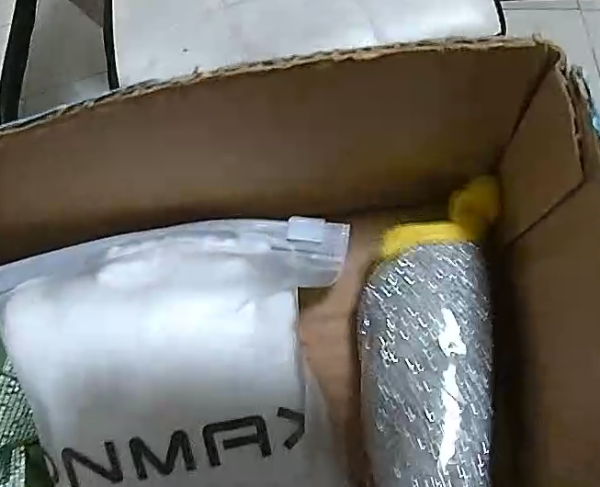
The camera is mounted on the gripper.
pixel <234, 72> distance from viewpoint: 112mm.
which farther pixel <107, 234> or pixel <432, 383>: Pixel <107, 234>.
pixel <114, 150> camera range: 136mm.
